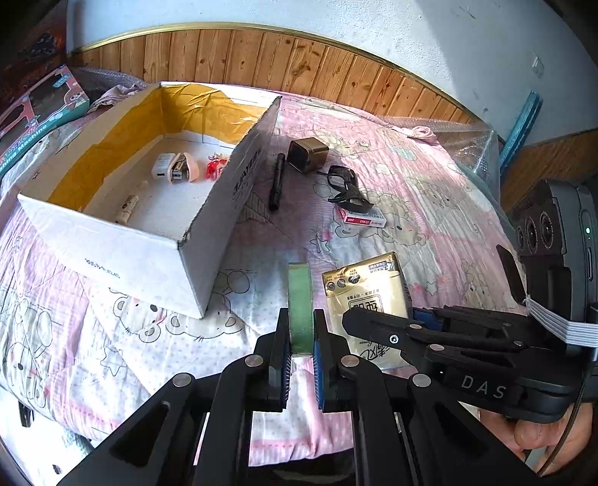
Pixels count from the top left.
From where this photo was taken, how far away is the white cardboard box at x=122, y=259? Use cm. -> 14.2 centimetres
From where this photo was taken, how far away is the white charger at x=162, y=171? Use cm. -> 29.4 centimetres
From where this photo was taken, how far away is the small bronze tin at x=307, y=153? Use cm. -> 36.0 centimetres
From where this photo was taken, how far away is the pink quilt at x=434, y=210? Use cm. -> 44.9 centimetres
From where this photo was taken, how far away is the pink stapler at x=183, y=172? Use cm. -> 30.5 centimetres
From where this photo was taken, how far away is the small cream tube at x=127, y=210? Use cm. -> 24.6 centimetres
